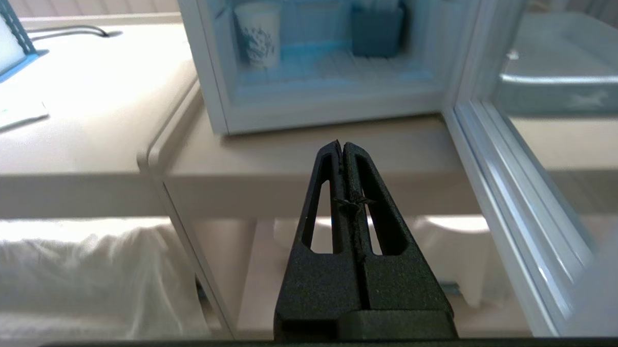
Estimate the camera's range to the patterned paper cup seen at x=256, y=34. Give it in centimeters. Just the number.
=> 52.2
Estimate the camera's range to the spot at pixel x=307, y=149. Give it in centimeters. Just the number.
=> 47.2
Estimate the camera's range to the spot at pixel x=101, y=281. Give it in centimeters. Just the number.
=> 78.9
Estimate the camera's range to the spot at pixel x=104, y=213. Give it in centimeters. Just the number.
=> 51.5
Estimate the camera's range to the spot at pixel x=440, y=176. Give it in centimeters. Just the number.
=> 43.9
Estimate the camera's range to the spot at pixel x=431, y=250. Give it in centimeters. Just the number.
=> 69.8
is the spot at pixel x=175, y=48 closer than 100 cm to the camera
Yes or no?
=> yes
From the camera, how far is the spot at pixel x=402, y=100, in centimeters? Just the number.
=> 49.2
